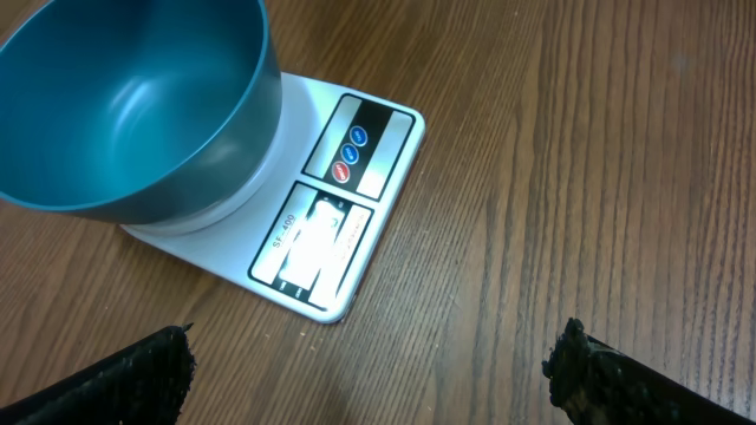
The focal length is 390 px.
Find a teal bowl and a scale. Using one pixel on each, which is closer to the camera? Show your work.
Teal bowl: pixel (139, 78), depth ~ 27.3 cm
Scale: pixel (285, 237), depth ~ 23.6 cm
Compare the depths: 23.6 < 27.3
Closer: scale
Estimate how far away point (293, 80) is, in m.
0.280
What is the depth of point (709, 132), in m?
0.242
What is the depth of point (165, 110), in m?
0.270
